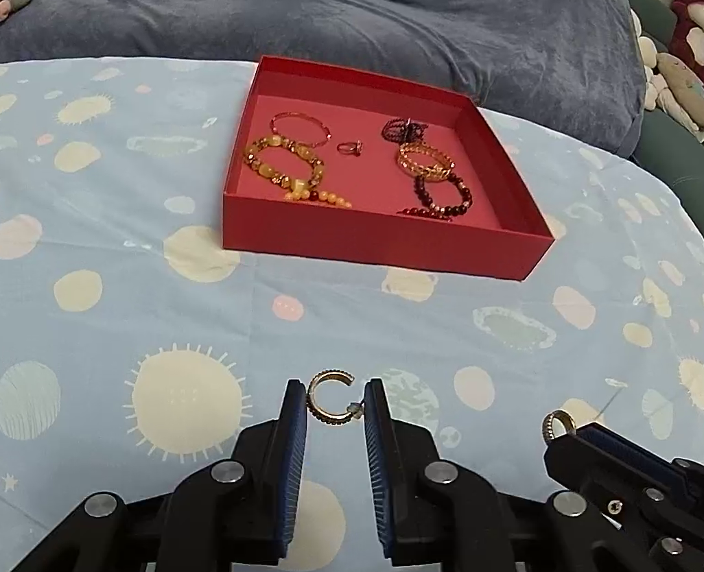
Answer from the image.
(1) If you measured from the camera, would the surface at <625, 164> or the surface at <497, 282> be closer?
Solution: the surface at <497, 282>
(2) Estimate the distance from the camera to the surface at <72, 495>. Give it in inches.
Solution: 6 inches
(3) how far away is the surface at <342, 549> from the camera in this shot
Give it in inches.
Solution: 7 inches
(4) What distance is the surface at <291, 446> from the camera at (inches)?
Solution: 4 inches
(5) For the log: distance between the surface at <291, 446> and the surface at <188, 195> (inches)?
Solution: 10 inches
